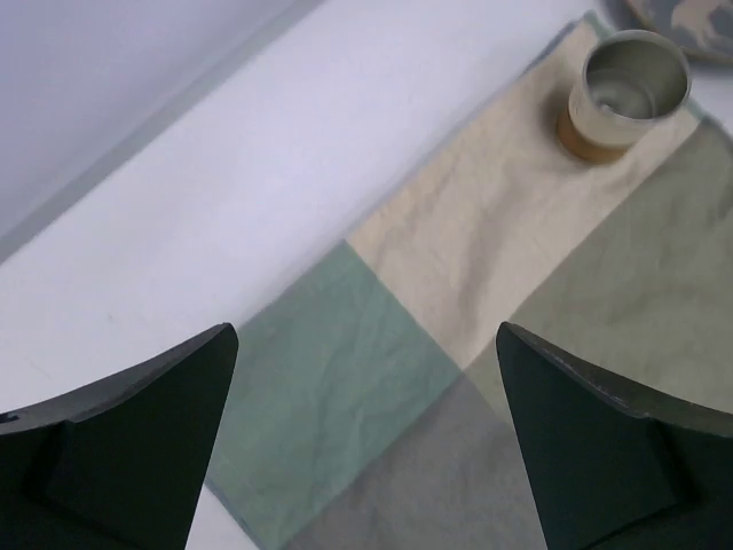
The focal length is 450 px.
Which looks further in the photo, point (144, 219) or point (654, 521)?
point (144, 219)

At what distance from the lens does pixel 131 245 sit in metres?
0.417

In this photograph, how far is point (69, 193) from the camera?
17.08 inches

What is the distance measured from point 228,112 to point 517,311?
1.077ft

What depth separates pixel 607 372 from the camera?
99mm

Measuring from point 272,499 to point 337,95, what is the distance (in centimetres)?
36.7

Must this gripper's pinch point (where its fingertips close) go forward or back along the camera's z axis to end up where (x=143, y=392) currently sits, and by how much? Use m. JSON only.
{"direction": "back", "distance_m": 0.060}

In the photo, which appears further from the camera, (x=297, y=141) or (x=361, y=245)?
(x=297, y=141)

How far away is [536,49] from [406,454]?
0.390 meters

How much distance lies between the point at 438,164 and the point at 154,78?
0.279 metres

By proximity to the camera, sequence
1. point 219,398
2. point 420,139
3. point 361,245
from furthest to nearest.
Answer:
point 420,139 → point 361,245 → point 219,398

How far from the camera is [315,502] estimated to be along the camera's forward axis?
36.4 centimetres

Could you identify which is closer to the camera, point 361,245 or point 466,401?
point 466,401

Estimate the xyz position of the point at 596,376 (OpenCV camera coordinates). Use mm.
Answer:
(49, 20, 96)

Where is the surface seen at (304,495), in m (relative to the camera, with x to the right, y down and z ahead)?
(-0.053, 0.174, 0.366)

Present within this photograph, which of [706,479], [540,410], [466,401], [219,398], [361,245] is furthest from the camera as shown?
[361,245]

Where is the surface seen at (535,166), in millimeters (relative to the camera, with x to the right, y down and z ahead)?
(147, -102, 397)

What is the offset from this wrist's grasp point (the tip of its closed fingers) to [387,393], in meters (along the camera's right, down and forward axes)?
(0.017, 0.076, 0.226)

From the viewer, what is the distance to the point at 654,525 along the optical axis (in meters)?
0.069

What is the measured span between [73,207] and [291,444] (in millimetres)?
307

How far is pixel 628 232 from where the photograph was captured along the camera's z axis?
1.272 ft

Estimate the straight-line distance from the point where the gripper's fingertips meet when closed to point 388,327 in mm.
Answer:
238

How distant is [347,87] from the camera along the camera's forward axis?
43.3 cm

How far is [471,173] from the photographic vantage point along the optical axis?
397 millimetres

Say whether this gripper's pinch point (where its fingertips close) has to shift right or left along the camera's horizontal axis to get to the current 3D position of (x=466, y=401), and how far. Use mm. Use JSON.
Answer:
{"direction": "right", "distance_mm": 81}

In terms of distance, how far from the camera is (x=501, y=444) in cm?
35.7

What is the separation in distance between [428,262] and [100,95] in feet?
1.071
